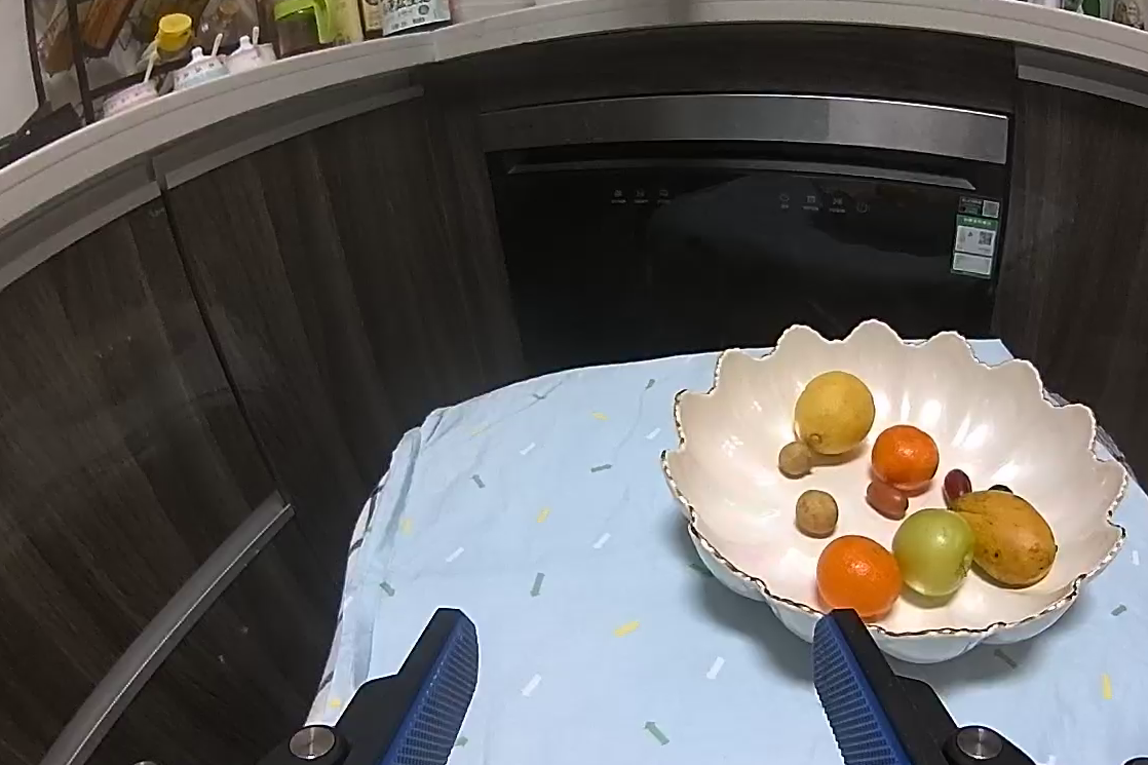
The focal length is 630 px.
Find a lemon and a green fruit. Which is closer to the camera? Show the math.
Lemon: pixel (837, 405), depth ≈ 39.7 cm
Green fruit: pixel (934, 539), depth ≈ 30.3 cm
Comparison: 30.3 < 39.7
Closer to the camera: green fruit
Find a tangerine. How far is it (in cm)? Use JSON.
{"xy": [859, 576], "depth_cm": 29.9}
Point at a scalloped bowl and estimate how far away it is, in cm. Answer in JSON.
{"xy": [991, 419], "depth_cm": 40.0}
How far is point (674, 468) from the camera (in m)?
0.34
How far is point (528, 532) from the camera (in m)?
0.40
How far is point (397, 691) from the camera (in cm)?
8.7
